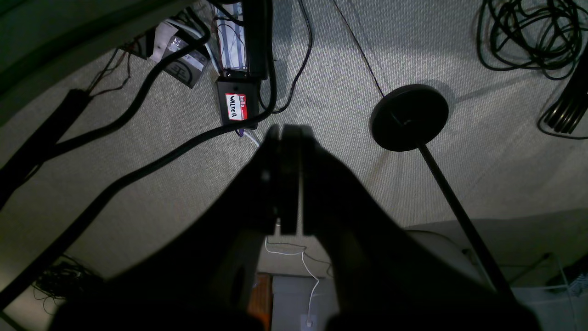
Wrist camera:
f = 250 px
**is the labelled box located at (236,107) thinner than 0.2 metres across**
yes

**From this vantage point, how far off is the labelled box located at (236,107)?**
about 566 millimetres

